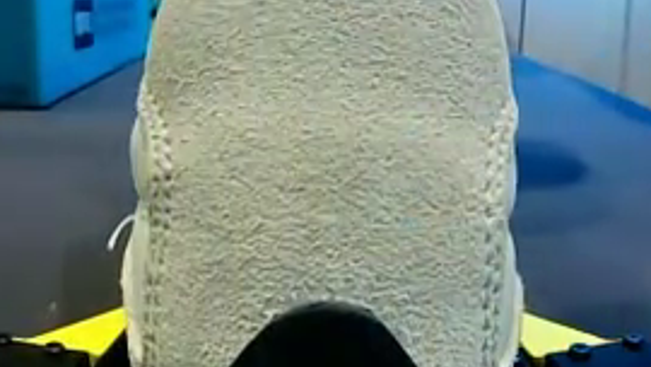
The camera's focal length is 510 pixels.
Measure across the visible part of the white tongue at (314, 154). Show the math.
Physical size ≈ 6.7 cm
Endpoints: (133, 154), (512, 154)
Size in pixels = 512 − 133 = 379 px
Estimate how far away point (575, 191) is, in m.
0.277
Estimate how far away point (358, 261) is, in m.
0.078
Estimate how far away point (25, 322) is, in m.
0.147
